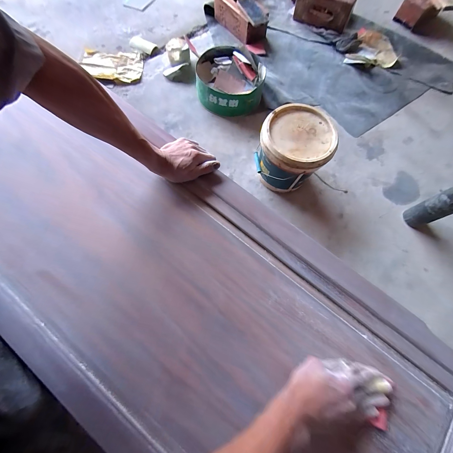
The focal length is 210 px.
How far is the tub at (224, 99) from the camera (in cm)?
86.1
